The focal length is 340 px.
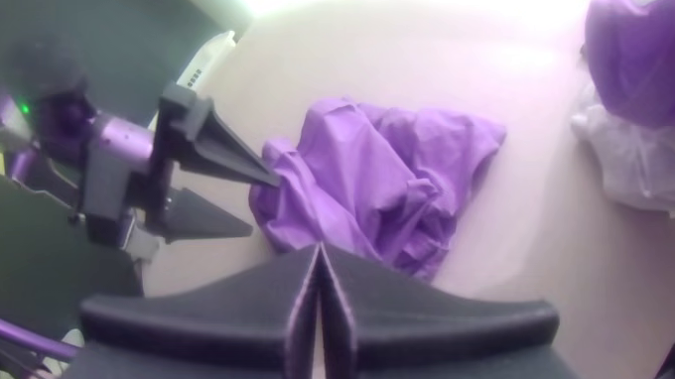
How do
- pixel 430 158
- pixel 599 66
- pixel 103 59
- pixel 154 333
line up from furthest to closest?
pixel 103 59 → pixel 430 158 → pixel 599 66 → pixel 154 333

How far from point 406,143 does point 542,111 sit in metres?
0.145

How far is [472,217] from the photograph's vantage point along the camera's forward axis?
11.57 inches

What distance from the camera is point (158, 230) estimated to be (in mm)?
274

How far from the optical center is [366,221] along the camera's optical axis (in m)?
0.296

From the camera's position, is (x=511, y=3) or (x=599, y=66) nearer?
(x=599, y=66)

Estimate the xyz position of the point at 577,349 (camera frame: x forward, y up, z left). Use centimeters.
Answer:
(19.0, -12.6, -18.2)

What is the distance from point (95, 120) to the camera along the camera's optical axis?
8.41 inches

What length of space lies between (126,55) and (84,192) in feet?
5.471

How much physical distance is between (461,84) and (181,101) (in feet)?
0.986

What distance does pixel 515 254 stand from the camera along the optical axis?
25.6 centimetres

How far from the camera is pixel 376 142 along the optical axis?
0.321 m

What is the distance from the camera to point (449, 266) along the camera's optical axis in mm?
289

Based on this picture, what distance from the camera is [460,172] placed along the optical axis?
0.282 metres

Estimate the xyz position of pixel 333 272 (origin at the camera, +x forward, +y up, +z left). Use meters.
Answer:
(0.073, -0.018, 0.001)

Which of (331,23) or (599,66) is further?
(331,23)

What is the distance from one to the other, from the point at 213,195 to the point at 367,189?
370 mm

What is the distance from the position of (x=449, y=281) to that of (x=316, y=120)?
200 millimetres

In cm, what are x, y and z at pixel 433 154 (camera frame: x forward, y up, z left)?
(29.6, 3.1, -8.6)

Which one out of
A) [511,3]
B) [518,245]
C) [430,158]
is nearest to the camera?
[518,245]

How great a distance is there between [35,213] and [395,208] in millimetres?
1878

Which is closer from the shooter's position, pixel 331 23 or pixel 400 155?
pixel 400 155

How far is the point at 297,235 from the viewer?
291 millimetres
